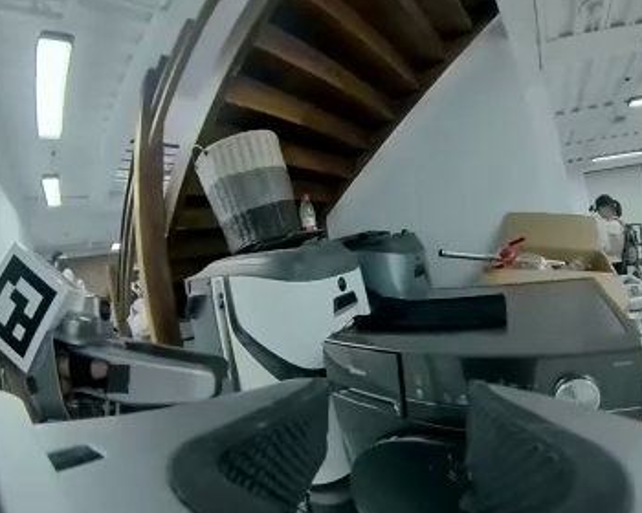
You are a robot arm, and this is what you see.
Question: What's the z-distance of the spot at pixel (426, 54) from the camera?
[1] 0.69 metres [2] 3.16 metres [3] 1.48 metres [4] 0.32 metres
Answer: 3

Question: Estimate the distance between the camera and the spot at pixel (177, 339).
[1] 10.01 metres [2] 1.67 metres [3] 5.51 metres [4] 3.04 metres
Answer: 2

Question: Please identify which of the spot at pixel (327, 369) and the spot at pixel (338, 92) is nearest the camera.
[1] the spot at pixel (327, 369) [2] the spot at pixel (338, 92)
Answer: 1

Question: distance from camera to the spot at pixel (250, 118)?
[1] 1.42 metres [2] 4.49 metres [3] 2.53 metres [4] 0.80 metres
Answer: 1

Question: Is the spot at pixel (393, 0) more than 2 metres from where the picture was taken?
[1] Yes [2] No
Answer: 2

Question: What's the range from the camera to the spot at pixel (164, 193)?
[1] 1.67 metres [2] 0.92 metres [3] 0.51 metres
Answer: 1

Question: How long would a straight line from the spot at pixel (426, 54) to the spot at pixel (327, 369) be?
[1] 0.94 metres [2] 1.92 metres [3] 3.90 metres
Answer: 2

